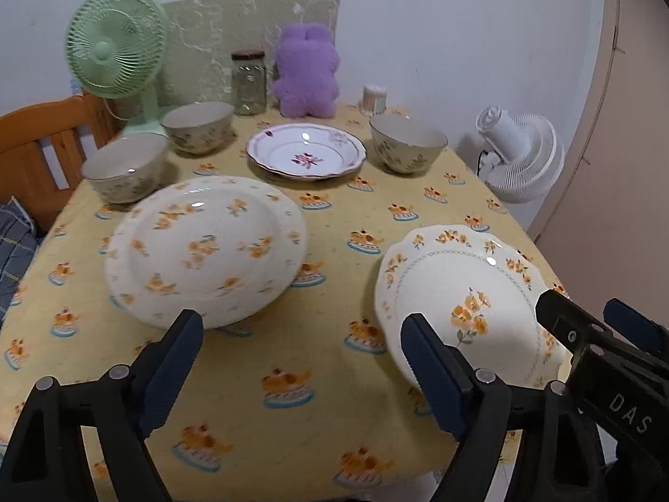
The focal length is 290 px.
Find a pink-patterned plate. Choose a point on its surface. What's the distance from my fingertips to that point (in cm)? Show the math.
Where the fingertips would meet: at (300, 310), depth ≈ 13.1 cm
Pink-patterned plate: at (298, 151), depth ≈ 45.4 cm
Ahead = object depth - fingertip depth = 45.4 - 13.1 = 32.3 cm
Right of the fingertips ≈ -0.3 cm
Down from the fingertips ≈ -16.9 cm
Total distance = sqrt(ahead^2 + right^2 + down^2) = sqrt(32.3^2 + (-0.3)^2 + (-16.9)^2) = 36.5 cm
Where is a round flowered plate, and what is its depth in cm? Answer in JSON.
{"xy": [217, 247], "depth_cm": 29.6}
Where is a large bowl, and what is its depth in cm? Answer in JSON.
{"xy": [139, 176], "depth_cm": 29.7}
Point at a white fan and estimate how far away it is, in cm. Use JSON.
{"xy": [524, 161], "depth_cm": 58.3}
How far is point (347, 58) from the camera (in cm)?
59.8
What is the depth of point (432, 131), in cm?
42.3
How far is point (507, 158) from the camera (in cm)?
62.2
